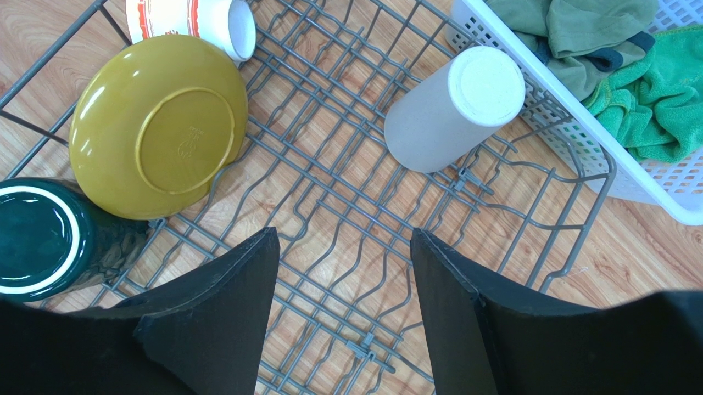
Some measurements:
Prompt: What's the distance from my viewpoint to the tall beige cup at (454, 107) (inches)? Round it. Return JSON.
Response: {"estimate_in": 10}

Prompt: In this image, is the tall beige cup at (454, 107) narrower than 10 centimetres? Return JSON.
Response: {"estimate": true}

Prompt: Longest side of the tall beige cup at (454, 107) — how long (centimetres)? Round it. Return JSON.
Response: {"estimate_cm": 14}

